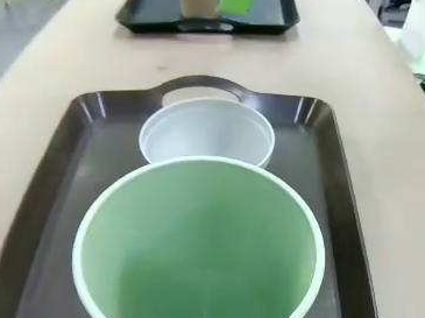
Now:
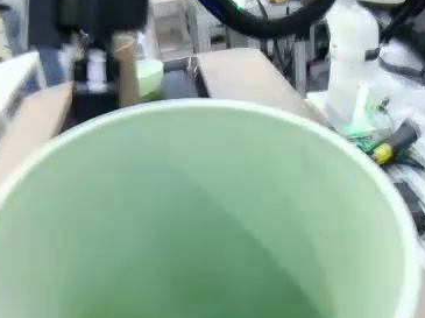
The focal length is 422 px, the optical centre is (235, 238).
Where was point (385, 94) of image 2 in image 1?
out of view
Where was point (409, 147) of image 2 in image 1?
out of view
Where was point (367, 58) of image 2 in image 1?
out of view
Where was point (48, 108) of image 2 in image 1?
out of view
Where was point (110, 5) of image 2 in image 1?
out of view
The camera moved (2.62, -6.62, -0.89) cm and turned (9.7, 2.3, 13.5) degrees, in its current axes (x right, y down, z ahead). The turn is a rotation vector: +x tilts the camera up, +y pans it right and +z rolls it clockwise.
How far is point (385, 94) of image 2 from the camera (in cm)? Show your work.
Same point in image 1: out of view, so can't triangulate
Estimated depth ≈ 91.2 cm
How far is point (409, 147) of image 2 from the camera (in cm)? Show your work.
Same point in image 1: out of view, so can't triangulate
Estimated depth ≈ 86.3 cm
